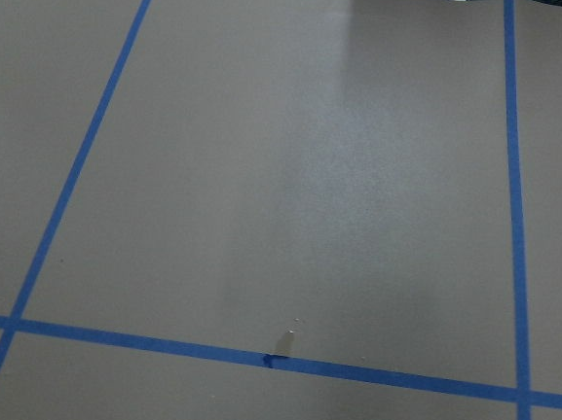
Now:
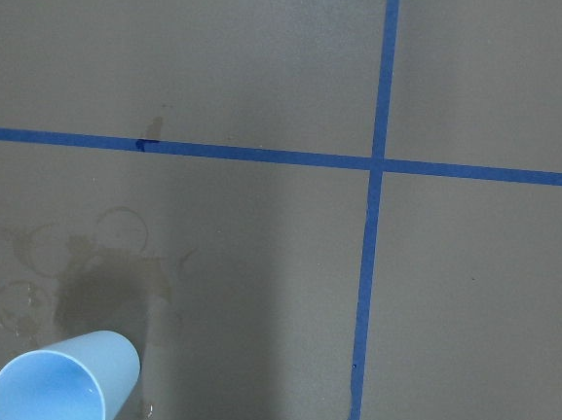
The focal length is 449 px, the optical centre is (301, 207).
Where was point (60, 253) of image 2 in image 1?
out of view
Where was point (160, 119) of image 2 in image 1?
[291, 333]
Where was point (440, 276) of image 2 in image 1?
out of view
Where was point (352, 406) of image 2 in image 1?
out of view
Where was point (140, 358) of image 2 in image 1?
out of view
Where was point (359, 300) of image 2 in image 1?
out of view
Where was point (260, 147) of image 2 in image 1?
[396, 370]
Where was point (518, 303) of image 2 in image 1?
out of view
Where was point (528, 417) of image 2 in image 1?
out of view
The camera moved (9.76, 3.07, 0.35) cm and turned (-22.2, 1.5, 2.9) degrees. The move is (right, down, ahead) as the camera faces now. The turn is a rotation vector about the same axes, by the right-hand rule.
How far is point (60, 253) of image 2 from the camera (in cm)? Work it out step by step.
Same point in image 1: out of view, so can't triangulate
Estimated depth ≈ 36.6 cm
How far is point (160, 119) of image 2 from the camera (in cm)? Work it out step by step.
Same point in image 1: (291, 333)
Lens distortion: small
With the camera's turn undone = (291, 333) rotated by (22.2, -1.5, -2.9) degrees = (281, 156)
Disparity in x = 281 - 160 = 121 px
Pixels from centre = 281 - 301 = -20 px
Depth = (focal length × move right - pixels from centre × move ahead) / disparity = (449 × 9.76 - (-20) × 0.35) / 121 = (4382.24 - (-7)) / 121 = 4389.24 / 121 = 36.3 cm
